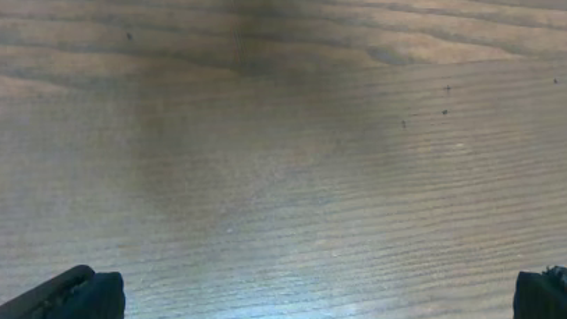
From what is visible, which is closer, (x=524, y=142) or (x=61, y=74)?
(x=61, y=74)

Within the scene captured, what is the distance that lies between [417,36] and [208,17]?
12.6 cm

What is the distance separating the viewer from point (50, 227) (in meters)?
0.232

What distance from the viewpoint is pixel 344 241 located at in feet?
0.823

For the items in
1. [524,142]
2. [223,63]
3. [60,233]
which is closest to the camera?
[60,233]

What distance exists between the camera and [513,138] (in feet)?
0.895

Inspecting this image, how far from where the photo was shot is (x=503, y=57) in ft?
0.913

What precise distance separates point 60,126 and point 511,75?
0.870 ft

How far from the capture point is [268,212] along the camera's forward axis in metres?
0.247

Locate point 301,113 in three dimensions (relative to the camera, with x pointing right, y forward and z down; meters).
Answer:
(0.011, 0.256, -0.026)

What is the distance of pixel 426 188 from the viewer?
261 millimetres

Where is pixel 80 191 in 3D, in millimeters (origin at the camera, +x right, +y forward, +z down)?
(-101, 236, 16)

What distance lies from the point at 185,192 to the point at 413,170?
0.128 m

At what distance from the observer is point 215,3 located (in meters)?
0.257

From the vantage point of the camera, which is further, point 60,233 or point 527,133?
point 527,133

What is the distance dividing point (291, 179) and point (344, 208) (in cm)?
3.4

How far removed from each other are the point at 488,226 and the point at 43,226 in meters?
0.241

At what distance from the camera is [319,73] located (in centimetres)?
26.0

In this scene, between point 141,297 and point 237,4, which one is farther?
point 237,4

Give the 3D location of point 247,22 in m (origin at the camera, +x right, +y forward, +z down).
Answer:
(-0.020, 0.258, -0.078)

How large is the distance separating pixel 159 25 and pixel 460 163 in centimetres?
19.1

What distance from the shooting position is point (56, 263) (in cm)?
23.1

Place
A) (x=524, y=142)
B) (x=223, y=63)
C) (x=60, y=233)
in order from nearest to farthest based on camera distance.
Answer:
(x=60, y=233)
(x=223, y=63)
(x=524, y=142)
